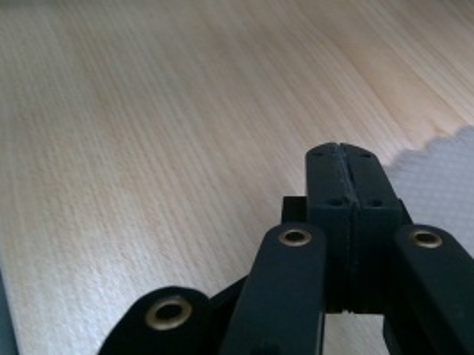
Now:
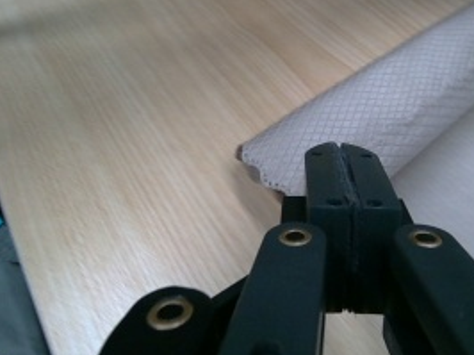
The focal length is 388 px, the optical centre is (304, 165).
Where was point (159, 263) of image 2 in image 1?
hidden
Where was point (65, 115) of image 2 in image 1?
[88, 118]
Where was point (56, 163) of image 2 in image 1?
[73, 186]
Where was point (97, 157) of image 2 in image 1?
[127, 186]
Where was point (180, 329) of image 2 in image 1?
on the gripper
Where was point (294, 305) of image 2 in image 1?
on the gripper
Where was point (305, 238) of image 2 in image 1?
on the gripper
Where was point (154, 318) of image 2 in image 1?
on the gripper
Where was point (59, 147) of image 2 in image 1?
[79, 163]
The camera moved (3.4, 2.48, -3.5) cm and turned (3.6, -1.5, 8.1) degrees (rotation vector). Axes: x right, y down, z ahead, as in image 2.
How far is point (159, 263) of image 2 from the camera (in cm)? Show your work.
In image 1: hidden, so can't triangulate
Estimated depth ≈ 13.3 cm
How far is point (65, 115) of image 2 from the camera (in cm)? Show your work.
In image 1: (88, 118)
Lens distortion: small
Corrected for the turn = (88, 118) rotated by (-3.6, 1.5, -8.1) degrees = (99, 173)
Shift in y = 173 - 115 = 58 px
Pixels from centre = 173 - 165 = 8 px
Depth = (focal length * move down - pixels from centre * move ahead) / shift = (388 * 2.48 - 8 * (-3.5)) / 58 = (962.24 - (-28)) / 58 = 990.24 / 58 = 17.1 cm
